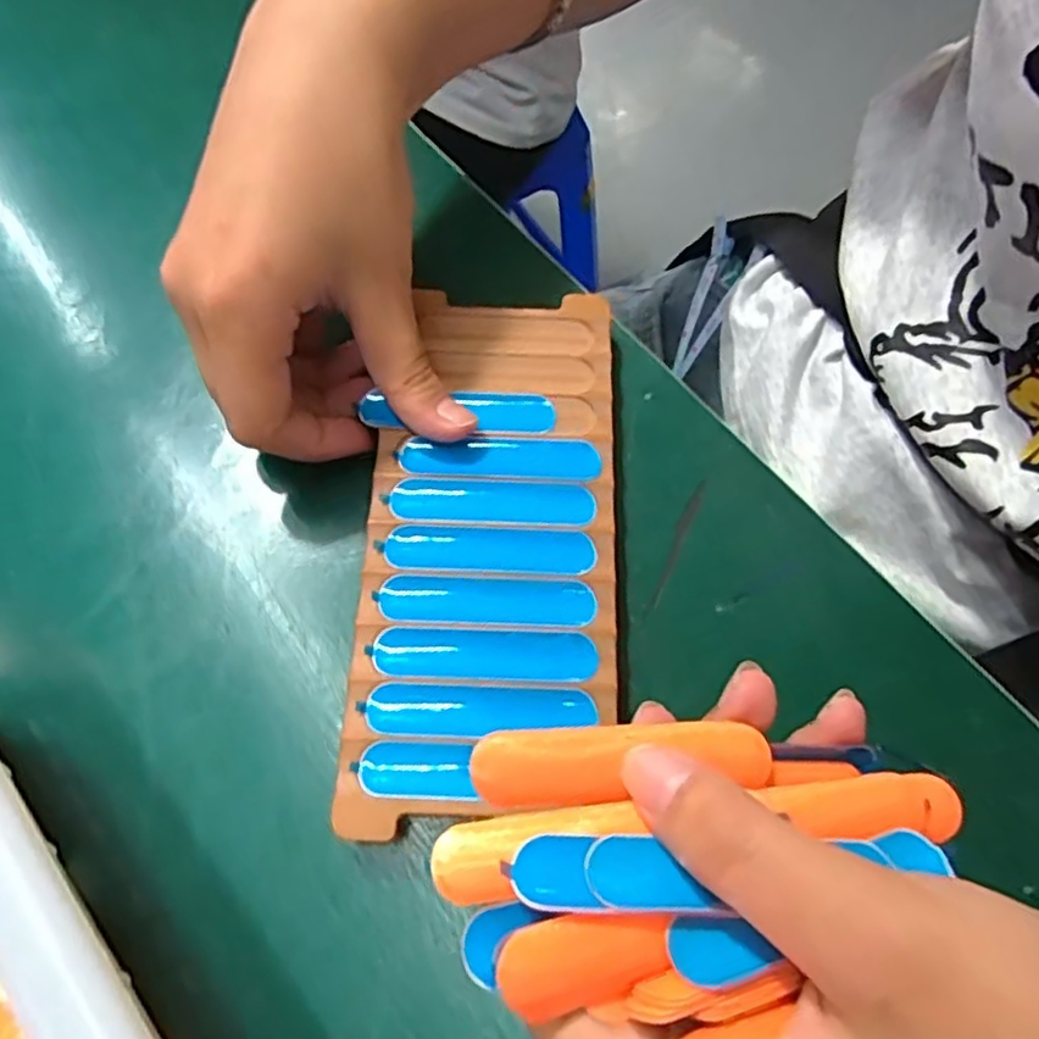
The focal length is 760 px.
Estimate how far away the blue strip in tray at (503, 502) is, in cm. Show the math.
Opposite edges: (386, 498), (596, 506)
Real size ≈ 6.5 cm
Apparent size = √((596 - 386)² + (506 - 498)²) = 210 px
Depth = focal length · real size / apparent size = 760 · 6.5 / 210 = 23.5 cm
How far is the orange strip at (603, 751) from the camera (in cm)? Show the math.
Opposite edges: (469, 773), (771, 754)
Real size ≈ 6.5 cm
Apparent size = √((771 - 469)² + (773 - 754)²) = 303 px
Depth = focal length · real size / apparent size = 760 · 6.5 / 303 = 16.3 cm
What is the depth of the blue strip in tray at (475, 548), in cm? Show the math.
Opposite edges: (378, 546), (596, 554)
Real size ≈ 6.5 cm
Apparent size = √((596 - 378)² + (554 - 546)²) = 218 px
Depth = focal length · real size / apparent size = 760 · 6.5 / 218 = 22.7 cm
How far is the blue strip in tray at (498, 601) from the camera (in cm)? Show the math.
Opposite edges: (372, 598), (598, 605)
Real size ≈ 6.5 cm
Apparent size = √((598 - 372)² + (605 - 598)²) = 226 px
Depth = focal length · real size / apparent size = 760 · 6.5 / 226 = 21.9 cm
